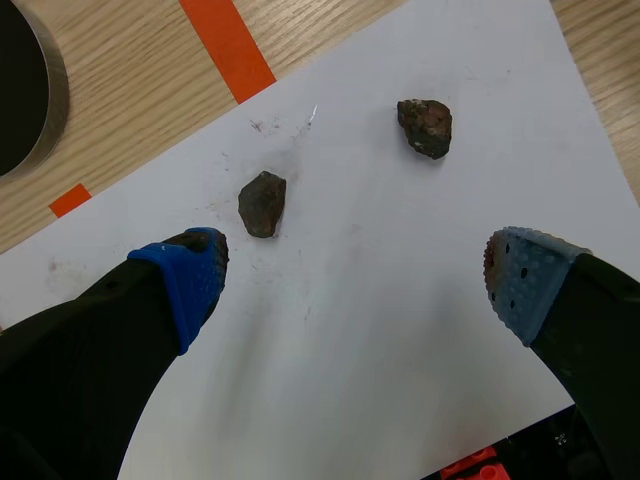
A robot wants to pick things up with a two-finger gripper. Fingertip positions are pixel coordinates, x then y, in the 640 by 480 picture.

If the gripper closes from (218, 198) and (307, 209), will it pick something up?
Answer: Yes

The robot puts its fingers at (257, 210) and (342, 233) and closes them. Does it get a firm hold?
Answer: No

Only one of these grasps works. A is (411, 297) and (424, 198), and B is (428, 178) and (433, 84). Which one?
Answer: B

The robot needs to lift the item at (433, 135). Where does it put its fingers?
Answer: [[400, 77], [441, 183]]

